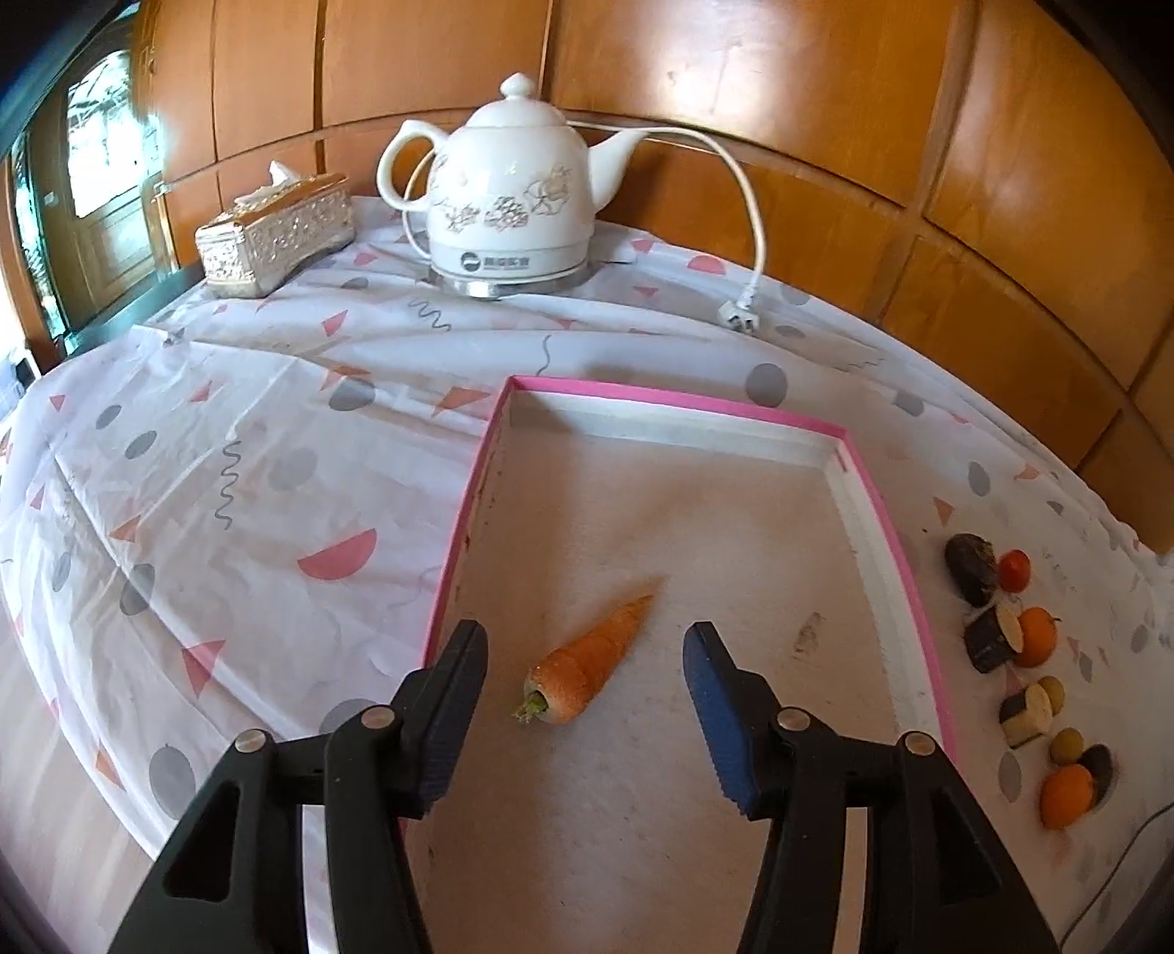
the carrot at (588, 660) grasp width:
1.8 cm
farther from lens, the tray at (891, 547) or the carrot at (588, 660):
the tray
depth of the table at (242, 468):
19.8 cm
